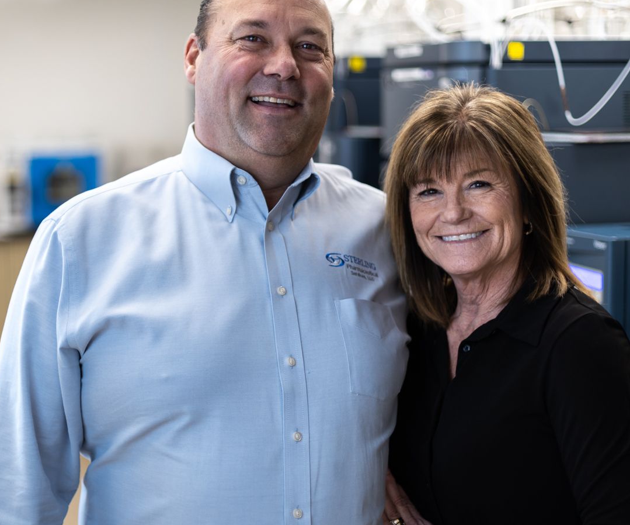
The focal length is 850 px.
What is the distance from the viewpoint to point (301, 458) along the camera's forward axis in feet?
4.19

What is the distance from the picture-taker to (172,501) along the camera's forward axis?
126cm

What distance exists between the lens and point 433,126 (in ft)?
4.58

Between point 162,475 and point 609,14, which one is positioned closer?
point 162,475

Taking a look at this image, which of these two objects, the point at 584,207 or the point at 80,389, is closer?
the point at 80,389

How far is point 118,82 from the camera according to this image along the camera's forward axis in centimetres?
757

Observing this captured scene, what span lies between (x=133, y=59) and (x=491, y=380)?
688 cm

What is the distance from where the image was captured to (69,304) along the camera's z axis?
1249 millimetres

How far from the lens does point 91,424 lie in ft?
4.21

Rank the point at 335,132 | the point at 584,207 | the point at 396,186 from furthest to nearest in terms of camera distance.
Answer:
the point at 335,132 > the point at 584,207 > the point at 396,186

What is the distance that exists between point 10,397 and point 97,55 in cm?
669

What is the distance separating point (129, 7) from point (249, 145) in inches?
264

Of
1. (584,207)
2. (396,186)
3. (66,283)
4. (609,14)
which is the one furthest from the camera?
(609,14)

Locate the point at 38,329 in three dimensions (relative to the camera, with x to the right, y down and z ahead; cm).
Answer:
(-41, 10, 124)

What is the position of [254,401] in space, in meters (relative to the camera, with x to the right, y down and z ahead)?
(-0.09, 0.21, 1.27)

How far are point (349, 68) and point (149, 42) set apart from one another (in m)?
3.91

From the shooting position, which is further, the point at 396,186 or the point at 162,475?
the point at 396,186

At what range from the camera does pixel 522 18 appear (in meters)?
2.32

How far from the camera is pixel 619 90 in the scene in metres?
2.05

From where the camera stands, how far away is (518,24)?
7.62 feet

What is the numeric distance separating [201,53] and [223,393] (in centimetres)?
57

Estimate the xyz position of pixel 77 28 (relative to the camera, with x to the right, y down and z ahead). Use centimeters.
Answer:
(-208, -205, 737)

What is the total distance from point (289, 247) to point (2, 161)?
480 cm
